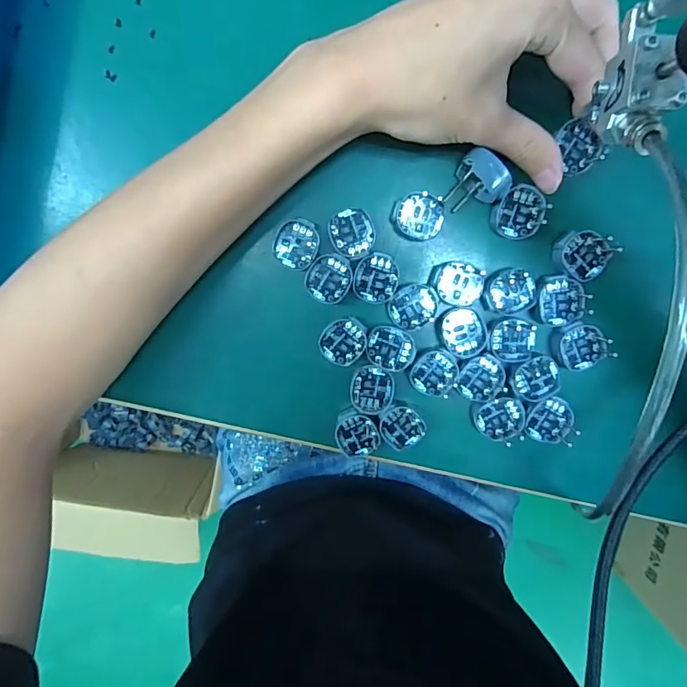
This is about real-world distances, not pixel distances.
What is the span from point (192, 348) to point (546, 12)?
24.3cm

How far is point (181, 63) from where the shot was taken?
0.256 m

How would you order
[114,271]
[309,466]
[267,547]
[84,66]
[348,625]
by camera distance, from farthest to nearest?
[309,466]
[267,547]
[348,625]
[84,66]
[114,271]

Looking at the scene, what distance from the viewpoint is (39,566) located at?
0.212 meters

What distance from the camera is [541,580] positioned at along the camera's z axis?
1053 millimetres

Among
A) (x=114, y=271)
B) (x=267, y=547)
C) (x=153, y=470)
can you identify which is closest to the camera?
(x=114, y=271)

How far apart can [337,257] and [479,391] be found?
113 millimetres

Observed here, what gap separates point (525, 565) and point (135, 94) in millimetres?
1142

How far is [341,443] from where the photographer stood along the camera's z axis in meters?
0.277

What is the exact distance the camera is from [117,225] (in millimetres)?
208

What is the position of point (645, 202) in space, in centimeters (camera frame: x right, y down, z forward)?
(18.1, -8.5, 27.7)

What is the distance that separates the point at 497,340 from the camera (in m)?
0.266

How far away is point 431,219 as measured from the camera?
0.257 meters

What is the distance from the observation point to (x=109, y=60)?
25.4 centimetres

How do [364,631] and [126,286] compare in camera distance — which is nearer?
[126,286]

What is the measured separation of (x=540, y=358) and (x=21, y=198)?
0.318m

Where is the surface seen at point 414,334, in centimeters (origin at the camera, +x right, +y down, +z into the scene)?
(4.1, -0.5, 26.6)

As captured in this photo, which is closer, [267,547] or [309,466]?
[267,547]

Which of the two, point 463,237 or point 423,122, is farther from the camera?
point 463,237

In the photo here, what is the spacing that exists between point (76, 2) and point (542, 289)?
0.299 meters

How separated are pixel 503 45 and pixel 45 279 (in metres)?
0.225

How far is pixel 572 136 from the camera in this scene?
0.803 feet

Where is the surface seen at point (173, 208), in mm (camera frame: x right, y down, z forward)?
(-76, -60, 206)
